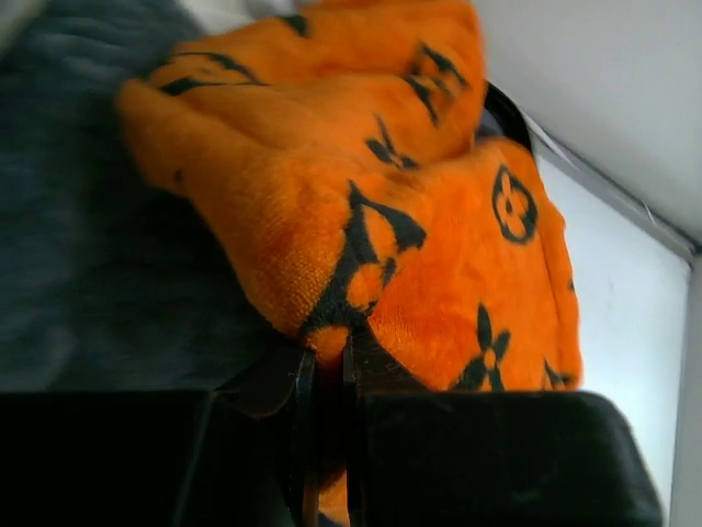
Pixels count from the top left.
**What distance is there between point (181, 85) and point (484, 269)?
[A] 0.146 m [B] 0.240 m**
A

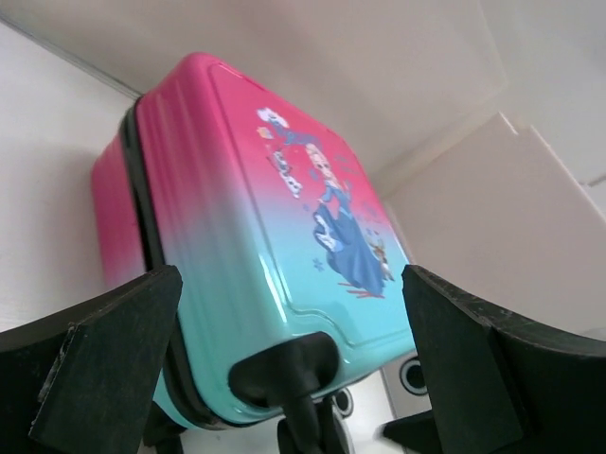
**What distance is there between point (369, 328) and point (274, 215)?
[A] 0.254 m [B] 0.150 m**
B

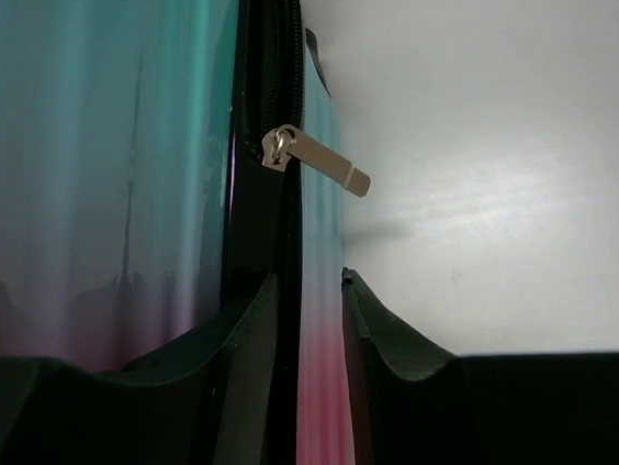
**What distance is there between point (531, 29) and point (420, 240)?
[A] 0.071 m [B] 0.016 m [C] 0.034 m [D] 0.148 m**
D

